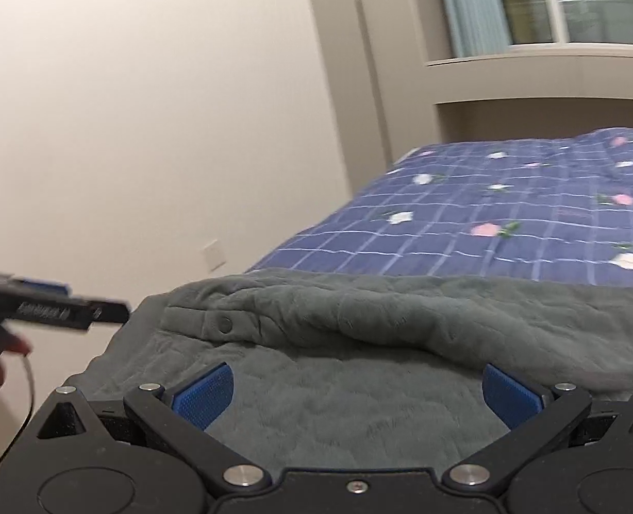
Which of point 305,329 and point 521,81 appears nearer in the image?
point 305,329

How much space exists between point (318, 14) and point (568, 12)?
1458 mm

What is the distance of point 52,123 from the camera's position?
90.3cm

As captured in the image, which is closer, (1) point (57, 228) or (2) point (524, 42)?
(1) point (57, 228)

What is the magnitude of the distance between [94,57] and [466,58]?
4.865ft

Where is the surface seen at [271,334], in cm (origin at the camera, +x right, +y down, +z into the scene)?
(-4.4, 7.4, 36.6)

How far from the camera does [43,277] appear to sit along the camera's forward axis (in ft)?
3.038

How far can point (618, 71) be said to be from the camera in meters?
1.084

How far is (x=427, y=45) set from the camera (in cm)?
157.1

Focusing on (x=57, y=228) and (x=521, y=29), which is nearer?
(x=57, y=228)

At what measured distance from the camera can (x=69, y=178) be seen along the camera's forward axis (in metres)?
0.975

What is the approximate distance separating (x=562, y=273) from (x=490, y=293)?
10.8 cm

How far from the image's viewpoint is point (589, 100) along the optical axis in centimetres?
130.5

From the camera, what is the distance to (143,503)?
45mm

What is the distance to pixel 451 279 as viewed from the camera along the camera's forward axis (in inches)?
16.01

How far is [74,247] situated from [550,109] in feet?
6.499

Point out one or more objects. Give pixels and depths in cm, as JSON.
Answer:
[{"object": "pants", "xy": [405, 329], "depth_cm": 29.0}]

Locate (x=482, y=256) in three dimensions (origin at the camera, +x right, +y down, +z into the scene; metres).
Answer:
(0.208, -0.002, 0.454)
